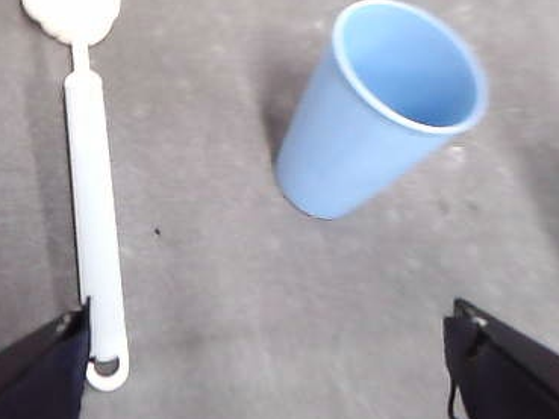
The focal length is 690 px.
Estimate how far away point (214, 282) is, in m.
0.351
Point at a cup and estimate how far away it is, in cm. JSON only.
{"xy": [399, 83], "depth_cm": 38.5}
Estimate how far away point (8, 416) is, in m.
0.097
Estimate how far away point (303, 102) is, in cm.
36.4
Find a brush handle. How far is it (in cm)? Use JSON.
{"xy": [99, 262], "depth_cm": 31.6}
